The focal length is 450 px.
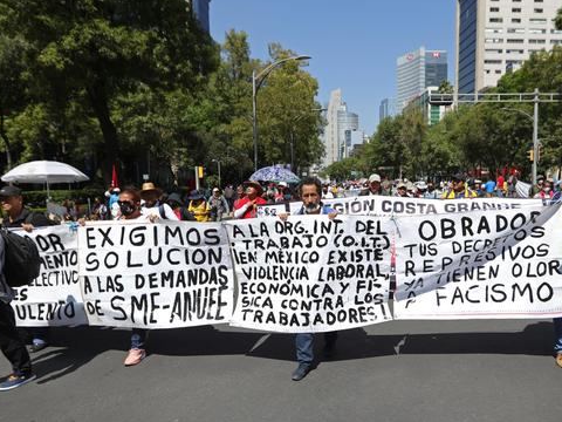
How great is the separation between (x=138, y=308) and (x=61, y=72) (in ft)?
43.0

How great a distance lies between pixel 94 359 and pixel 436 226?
3506mm

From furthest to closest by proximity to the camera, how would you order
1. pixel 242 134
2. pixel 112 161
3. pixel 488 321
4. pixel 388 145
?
1. pixel 388 145
2. pixel 242 134
3. pixel 112 161
4. pixel 488 321

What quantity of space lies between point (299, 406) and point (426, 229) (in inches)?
76.9

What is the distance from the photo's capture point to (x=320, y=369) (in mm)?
4061

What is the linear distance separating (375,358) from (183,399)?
5.96ft

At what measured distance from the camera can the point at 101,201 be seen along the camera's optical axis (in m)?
21.5

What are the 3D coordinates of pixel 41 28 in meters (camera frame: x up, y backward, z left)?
(6.05, -14.58, 7.95)

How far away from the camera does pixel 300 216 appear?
4.08 metres

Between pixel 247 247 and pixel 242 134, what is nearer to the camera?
pixel 247 247

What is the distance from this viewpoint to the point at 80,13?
14.8m

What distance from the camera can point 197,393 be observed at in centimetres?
365

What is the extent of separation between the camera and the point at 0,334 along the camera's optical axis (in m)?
3.64

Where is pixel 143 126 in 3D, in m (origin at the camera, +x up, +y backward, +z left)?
(4.94, -25.89, 8.01)

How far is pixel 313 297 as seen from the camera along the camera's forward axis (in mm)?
4061

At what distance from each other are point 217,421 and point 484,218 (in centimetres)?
287

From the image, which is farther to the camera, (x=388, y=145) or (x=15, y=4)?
(x=388, y=145)

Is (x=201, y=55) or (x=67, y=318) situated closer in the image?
(x=67, y=318)

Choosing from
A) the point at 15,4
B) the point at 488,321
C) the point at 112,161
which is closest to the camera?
the point at 488,321

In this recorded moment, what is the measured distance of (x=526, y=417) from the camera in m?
3.26

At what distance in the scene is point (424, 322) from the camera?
5.24 metres

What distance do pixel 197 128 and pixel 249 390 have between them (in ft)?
110

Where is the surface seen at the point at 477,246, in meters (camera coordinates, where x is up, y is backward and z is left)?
(-0.32, -4.21, -1.78)
